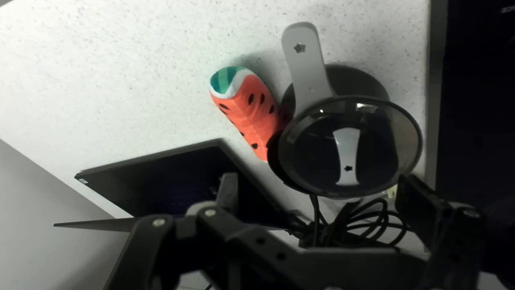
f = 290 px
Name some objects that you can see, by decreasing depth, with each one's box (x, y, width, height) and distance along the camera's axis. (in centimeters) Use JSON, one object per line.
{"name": "black laptop", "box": [75, 140, 213, 87], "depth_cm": 49.7}
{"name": "black cable", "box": [323, 202, 36, 44], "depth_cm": 43.3}
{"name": "watermelon print sock", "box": [210, 66, 72, 96], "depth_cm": 24.7}
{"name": "gray pot with lid", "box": [268, 23, 154, 176], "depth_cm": 22.1}

